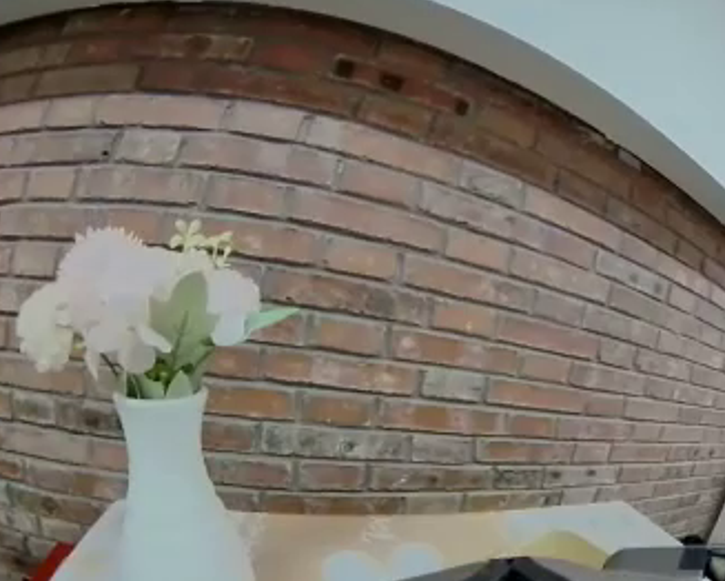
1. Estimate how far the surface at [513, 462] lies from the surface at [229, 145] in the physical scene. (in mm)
The surface at [513, 462] lies at a distance from the surface at [229, 145] of about 742 mm.
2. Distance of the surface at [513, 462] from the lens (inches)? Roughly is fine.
The distance from the camera to the surface at [513, 462] is 22 in.
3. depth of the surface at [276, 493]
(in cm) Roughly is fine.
Measured from the camera, the surface at [276, 493] is 53 cm away.
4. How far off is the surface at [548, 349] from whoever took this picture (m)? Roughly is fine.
The surface at [548, 349] appears at a camera distance of 0.56 m.
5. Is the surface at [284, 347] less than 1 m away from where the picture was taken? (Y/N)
Y
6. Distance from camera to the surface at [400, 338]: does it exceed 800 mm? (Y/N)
N
